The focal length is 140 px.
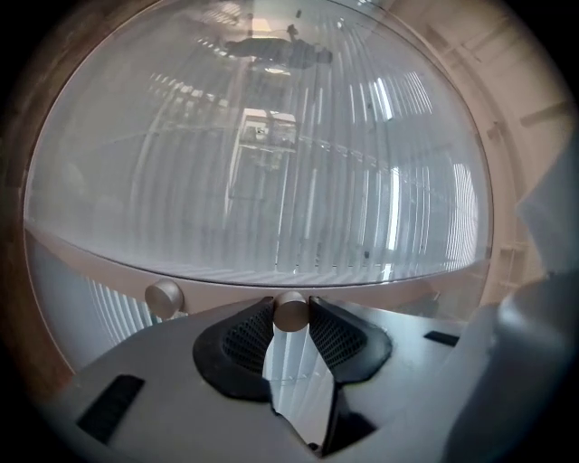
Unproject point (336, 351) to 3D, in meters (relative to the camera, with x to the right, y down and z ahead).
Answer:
(0.027, 0.072, 0.063)

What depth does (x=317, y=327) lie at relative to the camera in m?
0.084

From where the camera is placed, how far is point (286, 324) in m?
0.095

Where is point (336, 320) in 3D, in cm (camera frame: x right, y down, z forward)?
(2.6, 5.0, 6.7)

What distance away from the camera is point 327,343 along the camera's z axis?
73 mm

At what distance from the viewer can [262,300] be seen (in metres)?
0.091

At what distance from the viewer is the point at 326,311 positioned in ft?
0.248

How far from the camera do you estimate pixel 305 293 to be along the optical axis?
11.1 centimetres

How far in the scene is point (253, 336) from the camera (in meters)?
0.071

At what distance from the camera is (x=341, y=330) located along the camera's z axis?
0.062 metres

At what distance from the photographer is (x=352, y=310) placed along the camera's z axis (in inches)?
2.60
